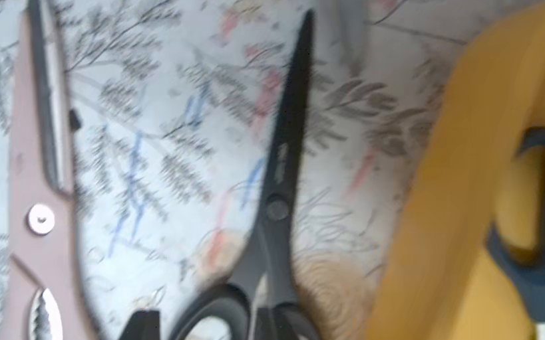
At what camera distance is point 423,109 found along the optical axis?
0.634ft

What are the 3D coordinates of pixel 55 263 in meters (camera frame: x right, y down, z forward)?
(-0.088, 0.035, 0.179)

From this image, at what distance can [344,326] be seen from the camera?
20.8 centimetres

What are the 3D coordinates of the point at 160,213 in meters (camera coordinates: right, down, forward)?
(-0.048, 0.016, 0.190)

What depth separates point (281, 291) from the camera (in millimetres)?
196

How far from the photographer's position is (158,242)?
192 millimetres

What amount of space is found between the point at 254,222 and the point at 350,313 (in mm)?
54

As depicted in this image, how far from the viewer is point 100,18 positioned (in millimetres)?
170

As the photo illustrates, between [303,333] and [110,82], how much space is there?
0.12 m

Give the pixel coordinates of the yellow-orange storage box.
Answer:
[437,164]

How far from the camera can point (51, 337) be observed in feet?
0.63

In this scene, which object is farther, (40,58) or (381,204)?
(381,204)

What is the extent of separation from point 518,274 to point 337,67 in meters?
0.10

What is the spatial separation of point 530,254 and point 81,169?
0.18 m

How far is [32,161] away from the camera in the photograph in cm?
16.9

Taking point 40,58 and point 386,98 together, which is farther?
point 386,98

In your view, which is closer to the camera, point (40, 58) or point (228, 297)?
point (40, 58)

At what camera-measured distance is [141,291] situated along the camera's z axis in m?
0.20
